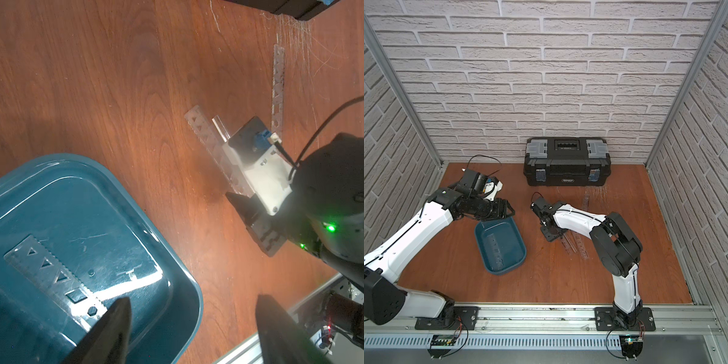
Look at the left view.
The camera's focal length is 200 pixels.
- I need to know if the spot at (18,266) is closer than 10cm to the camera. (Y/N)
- N
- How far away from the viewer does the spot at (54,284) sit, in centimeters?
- ~23.7cm
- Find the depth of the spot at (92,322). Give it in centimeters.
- ~25.2cm
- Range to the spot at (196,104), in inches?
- ~12.2in
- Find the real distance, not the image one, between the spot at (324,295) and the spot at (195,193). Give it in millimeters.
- ~397mm
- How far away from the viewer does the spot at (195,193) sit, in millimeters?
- ~312mm
